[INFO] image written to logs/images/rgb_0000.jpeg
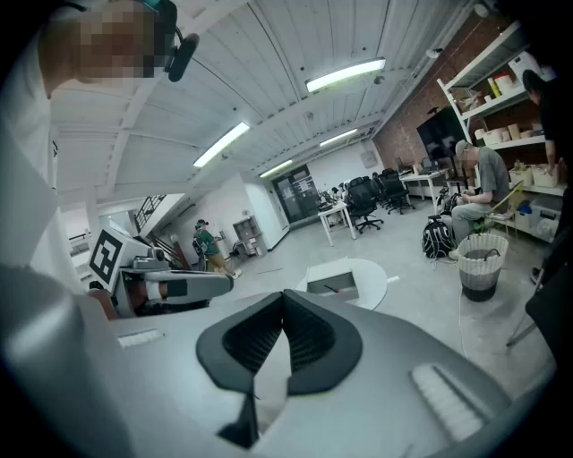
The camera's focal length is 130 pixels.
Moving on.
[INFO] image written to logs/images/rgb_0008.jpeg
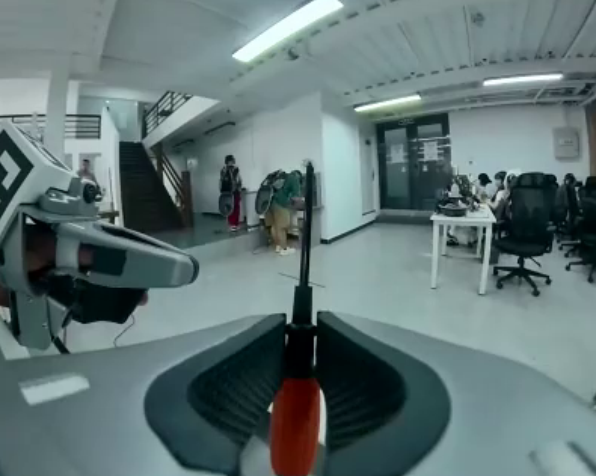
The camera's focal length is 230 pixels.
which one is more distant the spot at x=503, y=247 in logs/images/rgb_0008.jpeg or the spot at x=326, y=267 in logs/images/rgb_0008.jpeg spot at x=326, y=267 in logs/images/rgb_0008.jpeg
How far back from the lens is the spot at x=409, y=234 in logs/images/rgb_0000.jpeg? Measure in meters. 1.79
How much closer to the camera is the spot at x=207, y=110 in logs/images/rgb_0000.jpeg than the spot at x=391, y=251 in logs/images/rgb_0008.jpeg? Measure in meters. 2.03
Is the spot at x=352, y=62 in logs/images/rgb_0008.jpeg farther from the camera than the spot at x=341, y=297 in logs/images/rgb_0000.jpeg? yes
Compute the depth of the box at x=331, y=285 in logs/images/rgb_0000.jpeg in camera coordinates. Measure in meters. 0.66
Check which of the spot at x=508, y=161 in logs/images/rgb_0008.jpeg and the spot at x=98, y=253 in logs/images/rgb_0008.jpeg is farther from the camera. spot at x=508, y=161 in logs/images/rgb_0008.jpeg
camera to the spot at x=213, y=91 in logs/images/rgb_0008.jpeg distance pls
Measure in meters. 2.95
